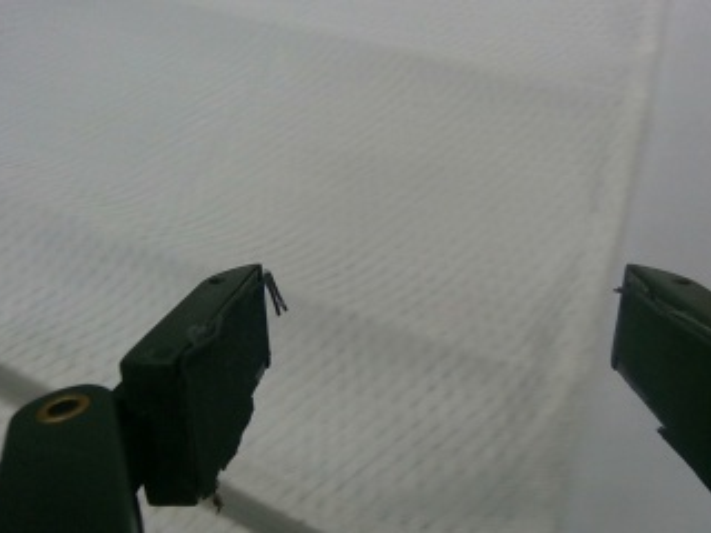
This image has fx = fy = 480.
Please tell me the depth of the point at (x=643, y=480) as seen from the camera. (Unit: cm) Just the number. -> 15.6
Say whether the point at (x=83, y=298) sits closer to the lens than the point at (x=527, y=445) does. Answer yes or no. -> no
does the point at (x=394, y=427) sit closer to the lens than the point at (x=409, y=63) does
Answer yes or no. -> yes
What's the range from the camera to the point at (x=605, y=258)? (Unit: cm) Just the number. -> 19.6
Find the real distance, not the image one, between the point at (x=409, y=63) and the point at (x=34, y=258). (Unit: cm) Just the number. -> 20.2
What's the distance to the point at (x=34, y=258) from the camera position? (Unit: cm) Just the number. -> 22.2
